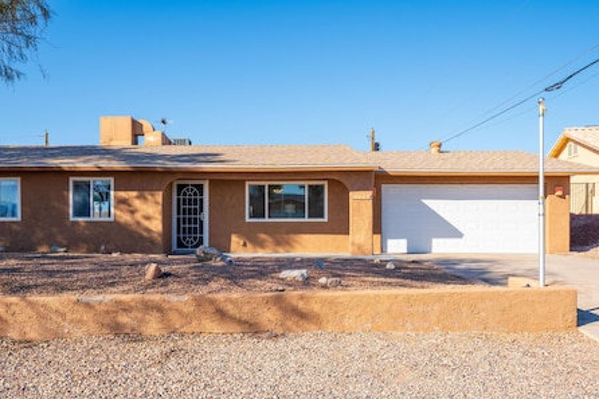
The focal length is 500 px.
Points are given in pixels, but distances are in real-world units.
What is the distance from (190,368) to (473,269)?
28.3 ft

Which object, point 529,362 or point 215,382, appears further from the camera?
point 529,362

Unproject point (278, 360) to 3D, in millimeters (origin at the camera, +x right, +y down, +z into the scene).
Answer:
(-199, 1517, 4572)

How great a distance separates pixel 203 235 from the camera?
49.2ft

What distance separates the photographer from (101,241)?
13891mm

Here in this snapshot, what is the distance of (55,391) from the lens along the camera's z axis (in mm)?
3673

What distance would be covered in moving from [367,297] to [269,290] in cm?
162

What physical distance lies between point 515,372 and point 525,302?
1490mm

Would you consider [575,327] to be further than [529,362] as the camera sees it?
Yes

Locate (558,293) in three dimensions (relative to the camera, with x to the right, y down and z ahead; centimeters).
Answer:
(294, 109, 590)

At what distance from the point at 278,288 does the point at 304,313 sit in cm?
163

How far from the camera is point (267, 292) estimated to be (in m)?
6.12

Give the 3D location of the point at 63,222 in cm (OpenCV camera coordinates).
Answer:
(-687, 66, 1387)

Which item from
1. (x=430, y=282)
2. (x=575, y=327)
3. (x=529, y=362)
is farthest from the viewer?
(x=430, y=282)

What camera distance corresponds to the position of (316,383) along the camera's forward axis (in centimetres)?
407

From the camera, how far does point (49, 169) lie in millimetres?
13774

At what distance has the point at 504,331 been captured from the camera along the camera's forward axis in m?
5.77

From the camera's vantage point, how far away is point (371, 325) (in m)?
5.55

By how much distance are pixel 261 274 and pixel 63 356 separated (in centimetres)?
431

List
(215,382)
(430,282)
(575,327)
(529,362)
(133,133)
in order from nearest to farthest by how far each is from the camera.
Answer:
1. (215,382)
2. (529,362)
3. (575,327)
4. (430,282)
5. (133,133)

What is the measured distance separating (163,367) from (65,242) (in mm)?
11026

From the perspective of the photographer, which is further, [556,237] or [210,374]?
[556,237]

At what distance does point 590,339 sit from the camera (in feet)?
18.5
